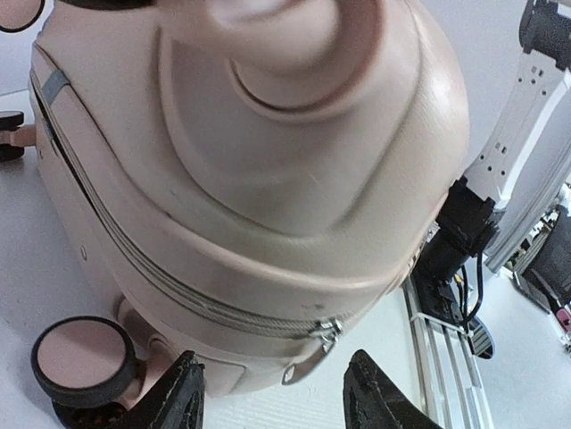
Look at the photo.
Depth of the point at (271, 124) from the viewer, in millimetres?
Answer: 71 millimetres.
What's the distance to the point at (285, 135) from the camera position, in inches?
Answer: Somewhere near 2.8 inches.
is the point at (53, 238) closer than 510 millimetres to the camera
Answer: yes
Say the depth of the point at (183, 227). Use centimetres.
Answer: I'd say 8.8 centimetres.
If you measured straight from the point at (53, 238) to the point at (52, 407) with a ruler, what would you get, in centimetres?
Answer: That's roughly 14.6 centimetres.
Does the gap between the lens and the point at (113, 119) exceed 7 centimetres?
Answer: yes
